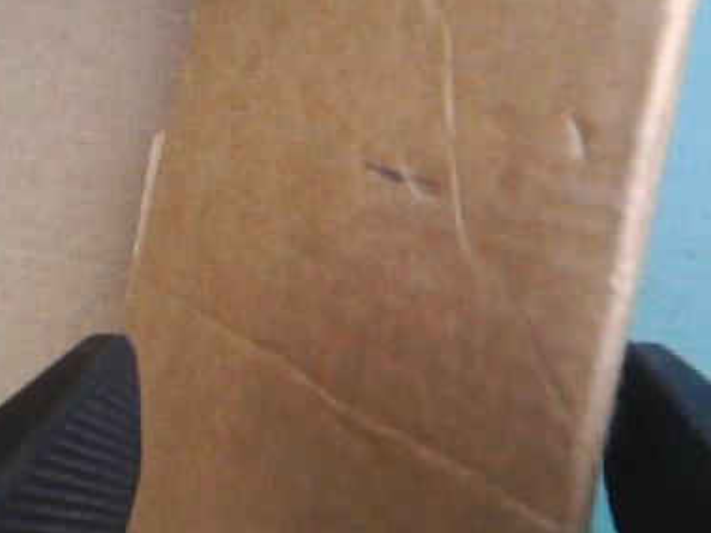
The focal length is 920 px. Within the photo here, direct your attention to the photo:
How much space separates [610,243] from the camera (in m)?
0.100

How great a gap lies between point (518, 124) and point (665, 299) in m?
0.112

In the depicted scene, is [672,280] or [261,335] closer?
[261,335]

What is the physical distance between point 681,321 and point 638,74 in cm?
12.2

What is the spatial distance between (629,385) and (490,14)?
0.159 feet

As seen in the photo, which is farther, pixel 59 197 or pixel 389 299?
pixel 59 197

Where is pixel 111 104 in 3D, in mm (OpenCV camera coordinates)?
(-55, -36, 205)

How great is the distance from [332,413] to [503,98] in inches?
1.98

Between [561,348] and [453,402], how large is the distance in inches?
0.68

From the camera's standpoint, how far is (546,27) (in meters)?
0.107

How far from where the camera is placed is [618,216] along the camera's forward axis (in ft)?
0.327

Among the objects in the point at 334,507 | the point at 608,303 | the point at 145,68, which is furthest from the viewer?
the point at 145,68

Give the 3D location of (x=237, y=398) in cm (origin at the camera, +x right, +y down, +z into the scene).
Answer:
(-1.9, 2.1, 15.1)

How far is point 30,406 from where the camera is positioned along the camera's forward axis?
0.327 feet

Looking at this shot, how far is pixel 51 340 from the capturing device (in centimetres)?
21.3

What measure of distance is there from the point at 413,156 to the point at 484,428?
0.036m

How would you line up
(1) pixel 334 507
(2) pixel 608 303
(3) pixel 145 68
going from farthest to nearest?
1. (3) pixel 145 68
2. (1) pixel 334 507
3. (2) pixel 608 303

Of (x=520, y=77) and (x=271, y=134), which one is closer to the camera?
(x=520, y=77)

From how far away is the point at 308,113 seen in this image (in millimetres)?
141

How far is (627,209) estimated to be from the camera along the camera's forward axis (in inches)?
3.90

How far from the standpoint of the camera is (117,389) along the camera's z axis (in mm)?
113

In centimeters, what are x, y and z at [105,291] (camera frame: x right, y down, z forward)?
(-5.6, 0.5, 21.1)

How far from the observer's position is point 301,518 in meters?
0.136
